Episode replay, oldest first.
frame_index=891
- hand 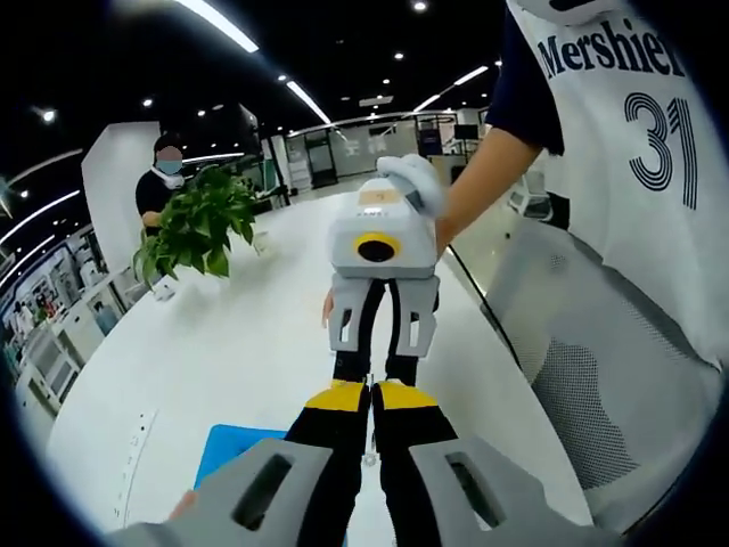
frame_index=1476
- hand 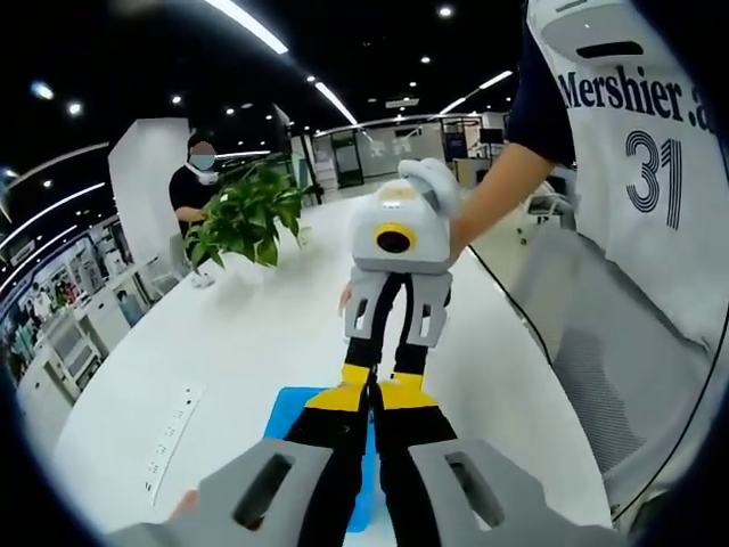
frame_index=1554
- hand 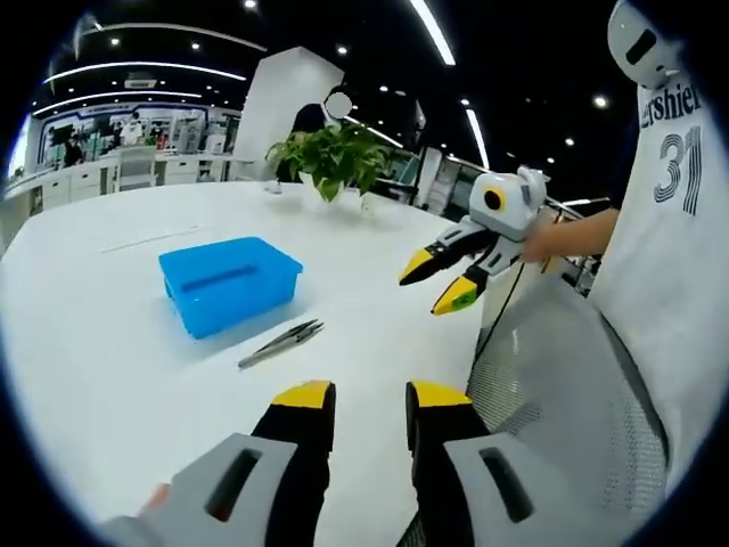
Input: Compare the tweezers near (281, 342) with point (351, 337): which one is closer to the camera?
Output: The tweezers near (281, 342).
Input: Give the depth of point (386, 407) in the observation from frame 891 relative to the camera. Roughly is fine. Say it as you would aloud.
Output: Nine centimetres.
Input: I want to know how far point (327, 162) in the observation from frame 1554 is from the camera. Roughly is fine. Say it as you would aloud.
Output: Sixty-eight centimetres.
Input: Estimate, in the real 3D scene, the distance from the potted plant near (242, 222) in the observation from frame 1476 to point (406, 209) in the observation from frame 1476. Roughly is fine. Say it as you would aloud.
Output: Fifty-two centimetres.
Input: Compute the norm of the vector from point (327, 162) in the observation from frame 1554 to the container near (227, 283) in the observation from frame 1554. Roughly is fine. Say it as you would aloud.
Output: Fifty-two centimetres.
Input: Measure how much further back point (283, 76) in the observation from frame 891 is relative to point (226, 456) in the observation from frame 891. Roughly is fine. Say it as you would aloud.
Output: Two hundred thirty-two centimetres.
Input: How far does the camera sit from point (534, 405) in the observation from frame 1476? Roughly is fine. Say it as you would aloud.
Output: Twenty-two centimetres.
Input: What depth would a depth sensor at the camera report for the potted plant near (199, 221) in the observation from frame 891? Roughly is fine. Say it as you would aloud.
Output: Forty-four centimetres.
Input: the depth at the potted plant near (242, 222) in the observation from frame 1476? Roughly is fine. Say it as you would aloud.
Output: Fifty-four centimetres.
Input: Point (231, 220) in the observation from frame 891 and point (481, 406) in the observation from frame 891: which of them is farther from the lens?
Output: Point (231, 220) in the observation from frame 891.
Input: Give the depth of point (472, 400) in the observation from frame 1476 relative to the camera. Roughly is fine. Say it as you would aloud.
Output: Twenty-six centimetres.
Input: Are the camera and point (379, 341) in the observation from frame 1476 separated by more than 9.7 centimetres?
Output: Yep.
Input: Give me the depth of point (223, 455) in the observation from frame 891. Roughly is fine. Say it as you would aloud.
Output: Seventeen centimetres.
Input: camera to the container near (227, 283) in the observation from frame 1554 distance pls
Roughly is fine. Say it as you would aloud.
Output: Thirty-one centimetres.
